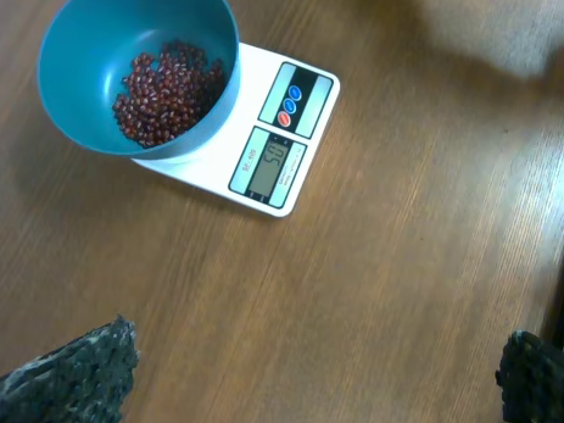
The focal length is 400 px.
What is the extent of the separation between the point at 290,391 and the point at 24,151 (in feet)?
1.23

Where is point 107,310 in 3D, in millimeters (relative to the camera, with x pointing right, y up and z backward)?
(-165, -94, -397)

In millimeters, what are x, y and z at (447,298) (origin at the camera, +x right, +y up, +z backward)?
(150, -78, -343)

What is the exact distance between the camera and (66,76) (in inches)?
14.17

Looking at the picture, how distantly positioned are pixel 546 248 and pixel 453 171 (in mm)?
109

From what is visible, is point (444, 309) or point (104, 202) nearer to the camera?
point (444, 309)

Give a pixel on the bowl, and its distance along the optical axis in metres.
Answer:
(70, 49), 0.362 metres

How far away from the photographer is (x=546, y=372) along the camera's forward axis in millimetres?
76

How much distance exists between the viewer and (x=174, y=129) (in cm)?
37.6

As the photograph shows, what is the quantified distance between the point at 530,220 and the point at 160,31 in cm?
39.6

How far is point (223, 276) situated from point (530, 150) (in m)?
0.32

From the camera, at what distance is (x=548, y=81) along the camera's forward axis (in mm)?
367

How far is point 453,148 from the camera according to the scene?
370mm

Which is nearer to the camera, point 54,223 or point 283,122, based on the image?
point 283,122

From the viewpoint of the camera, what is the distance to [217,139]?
0.38m

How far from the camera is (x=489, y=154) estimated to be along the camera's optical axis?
0.36 m

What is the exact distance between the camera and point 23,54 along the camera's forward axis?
481 mm

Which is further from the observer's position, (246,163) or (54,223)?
(54,223)
